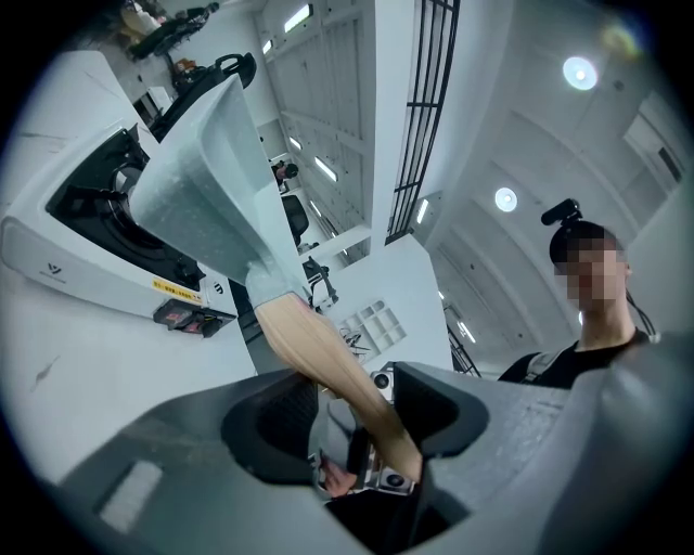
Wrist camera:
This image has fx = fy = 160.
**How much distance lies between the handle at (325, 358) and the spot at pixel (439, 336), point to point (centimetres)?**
367 cm

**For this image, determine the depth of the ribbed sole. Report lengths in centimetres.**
I can't find the ribbed sole in this picture.

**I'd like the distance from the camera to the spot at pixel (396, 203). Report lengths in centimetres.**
Its depth is about 312 cm.

